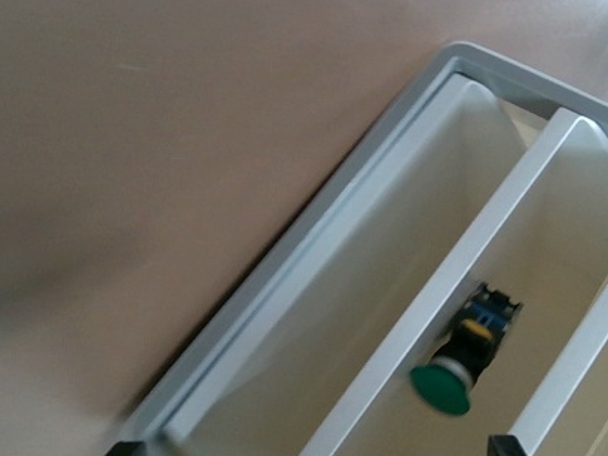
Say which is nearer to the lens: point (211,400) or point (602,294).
point (602,294)
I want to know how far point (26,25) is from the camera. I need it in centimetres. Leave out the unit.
15.4
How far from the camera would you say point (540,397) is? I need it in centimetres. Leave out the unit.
22.4
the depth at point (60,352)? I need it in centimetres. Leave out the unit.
23.2
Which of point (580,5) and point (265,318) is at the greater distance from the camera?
point (580,5)
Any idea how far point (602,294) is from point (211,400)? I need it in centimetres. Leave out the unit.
19.1
